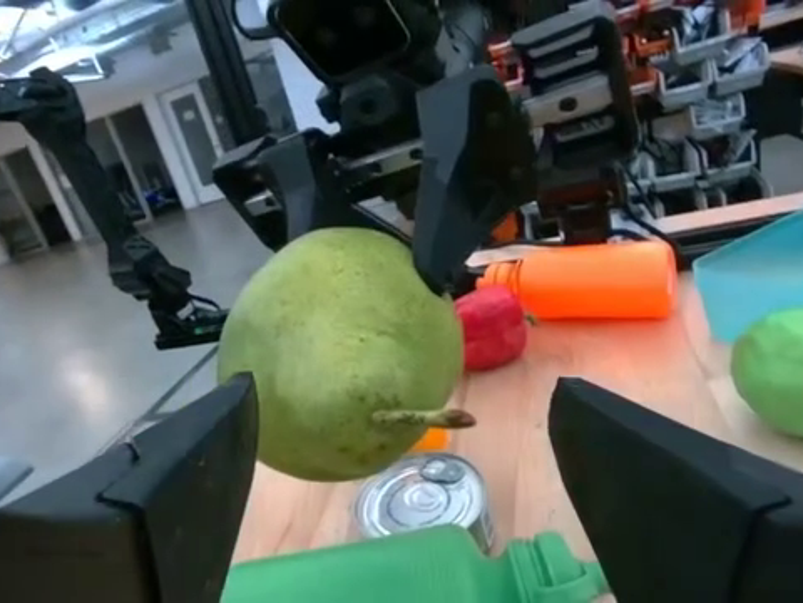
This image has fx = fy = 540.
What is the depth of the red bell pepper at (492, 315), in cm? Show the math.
True span ≈ 7.5 cm
Edges: (487, 286), (501, 366)
Span in the image = √((501 - 487)² + (366 - 286)²) = 81 px
Depth = focal length · true span / span in the image = 540 · 7.5 / 81 = 50.0 cm
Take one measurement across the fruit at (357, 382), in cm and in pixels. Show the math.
True span ≈ 6.7 cm
Edges: (287, 246), (396, 459)
Span in the image = √((396 - 287)² + (459 - 246)²) = 239 px
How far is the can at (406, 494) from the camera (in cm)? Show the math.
True span ≈ 8.4 cm
Edges: (362, 489), (488, 505)
Span in the image = √((488 - 362)² + (505 - 489)²) = 127 px
Depth = focal length · true span / span in the image = 540 · 8.4 / 127 = 35.7 cm
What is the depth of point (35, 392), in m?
3.318
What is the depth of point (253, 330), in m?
0.147
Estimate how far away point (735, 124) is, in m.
1.762
